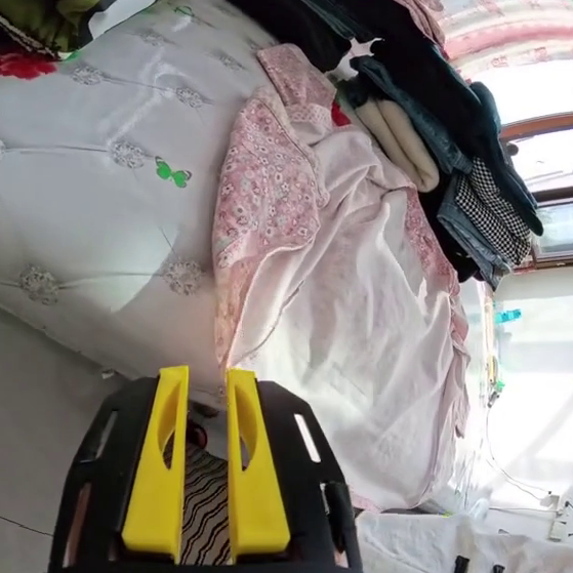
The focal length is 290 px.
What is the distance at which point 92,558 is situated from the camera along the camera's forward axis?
3.2 cm

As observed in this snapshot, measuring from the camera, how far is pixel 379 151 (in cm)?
82.0

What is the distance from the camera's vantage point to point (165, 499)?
53 millimetres

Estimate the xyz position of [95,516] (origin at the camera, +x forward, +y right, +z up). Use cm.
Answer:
(4.2, -4.3, -5.2)

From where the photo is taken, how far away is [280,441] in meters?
0.080

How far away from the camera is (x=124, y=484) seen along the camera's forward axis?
0.052 m

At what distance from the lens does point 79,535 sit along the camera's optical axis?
0.118 feet

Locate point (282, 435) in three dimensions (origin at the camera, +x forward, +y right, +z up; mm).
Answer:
(82, 0, -45)

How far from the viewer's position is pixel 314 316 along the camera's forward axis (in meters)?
0.450

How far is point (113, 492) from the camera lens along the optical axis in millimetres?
49

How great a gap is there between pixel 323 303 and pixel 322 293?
0.018 metres

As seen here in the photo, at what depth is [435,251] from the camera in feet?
2.692

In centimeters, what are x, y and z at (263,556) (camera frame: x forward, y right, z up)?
(4.7, -0.1, -6.1)
